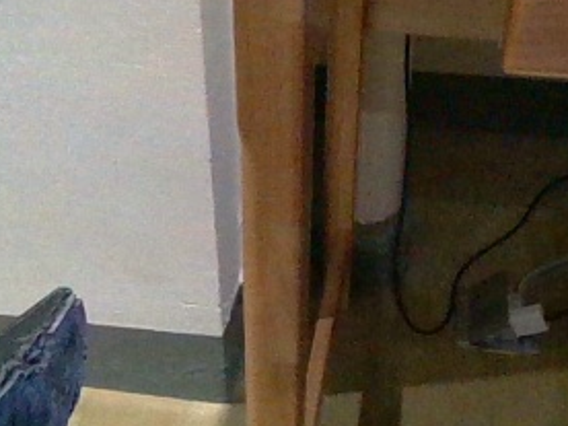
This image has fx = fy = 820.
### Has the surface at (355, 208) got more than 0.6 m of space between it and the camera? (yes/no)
Yes.

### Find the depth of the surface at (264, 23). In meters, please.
Approximately 0.403 m.

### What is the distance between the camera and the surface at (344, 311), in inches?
Approximately 43.3 in.

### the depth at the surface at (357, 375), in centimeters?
Approximately 101.3 cm.

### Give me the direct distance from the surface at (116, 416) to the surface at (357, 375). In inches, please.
Approximately 11.2 in.

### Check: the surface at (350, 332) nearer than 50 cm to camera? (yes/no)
No.

